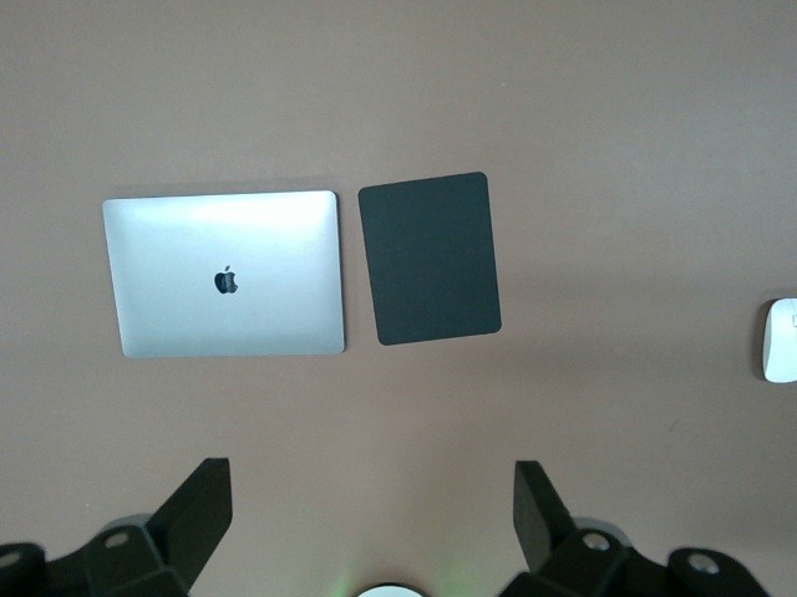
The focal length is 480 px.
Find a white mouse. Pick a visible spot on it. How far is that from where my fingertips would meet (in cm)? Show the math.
Where the fingertips would meet: pixel (372, 486), depth ≈ 16.4 cm
White mouse: pixel (778, 345), depth ≈ 61.0 cm
Ahead = object depth - fingertip depth = 61.0 - 16.4 = 44.6 cm
Right of the fingertips ≈ 49.0 cm
Down from the fingertips ≈ -1.0 cm
Total distance = √(ahead² + right² + down²) = √(44.6² + 49.0² + (-1.0)²) = 66.3 cm
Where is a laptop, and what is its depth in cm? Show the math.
Pixel: (219, 274)
Opposite edges: (112, 280), (340, 271)
Apparent span = √((340 - 112)² + (280 - 271)²) = 228 px
Real span ≈ 30.6 cm
Distance from the camera = focal length × real span / apparent span = 480 × 30.6 / 228 = 64.4 cm
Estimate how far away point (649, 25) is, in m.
0.571
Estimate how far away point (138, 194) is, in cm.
62.0
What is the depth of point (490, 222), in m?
0.615
